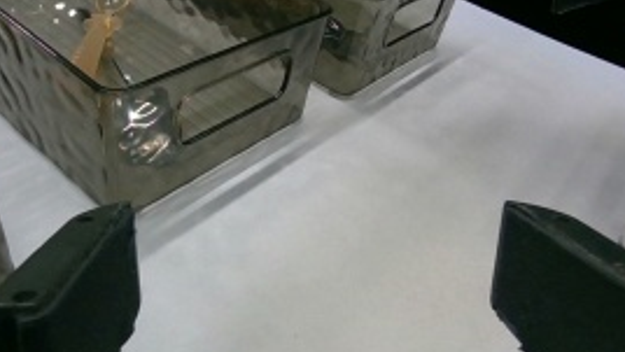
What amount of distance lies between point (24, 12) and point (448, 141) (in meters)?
0.324

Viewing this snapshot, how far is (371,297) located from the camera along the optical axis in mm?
244

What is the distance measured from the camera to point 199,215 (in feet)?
0.849

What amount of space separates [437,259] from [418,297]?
30mm

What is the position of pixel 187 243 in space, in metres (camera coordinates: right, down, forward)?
(-0.061, 0.033, 0.243)

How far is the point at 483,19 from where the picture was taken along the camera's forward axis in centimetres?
53.5

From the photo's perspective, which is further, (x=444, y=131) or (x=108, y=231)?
(x=444, y=131)

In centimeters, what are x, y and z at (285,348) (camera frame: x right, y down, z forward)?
(-1.2, 7.4, 21.4)

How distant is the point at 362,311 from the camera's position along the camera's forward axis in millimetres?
237

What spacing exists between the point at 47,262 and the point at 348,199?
22.8 centimetres

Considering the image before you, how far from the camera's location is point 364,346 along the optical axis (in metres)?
0.223

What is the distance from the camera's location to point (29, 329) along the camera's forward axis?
0.060 m

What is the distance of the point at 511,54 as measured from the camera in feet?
1.593

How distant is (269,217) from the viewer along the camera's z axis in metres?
0.267

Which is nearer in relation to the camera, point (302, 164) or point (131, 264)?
point (131, 264)

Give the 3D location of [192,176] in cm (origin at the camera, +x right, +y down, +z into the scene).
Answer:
(-6.5, 0.0, 27.1)

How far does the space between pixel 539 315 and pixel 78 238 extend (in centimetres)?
7.9

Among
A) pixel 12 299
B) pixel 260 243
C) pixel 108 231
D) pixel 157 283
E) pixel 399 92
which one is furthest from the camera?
pixel 399 92

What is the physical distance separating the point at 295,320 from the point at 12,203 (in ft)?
0.488

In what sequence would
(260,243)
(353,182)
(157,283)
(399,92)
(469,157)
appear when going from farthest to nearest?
1. (399,92)
2. (469,157)
3. (353,182)
4. (260,243)
5. (157,283)

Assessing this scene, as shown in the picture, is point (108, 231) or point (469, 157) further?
point (469, 157)

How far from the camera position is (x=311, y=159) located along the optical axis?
0.311 metres
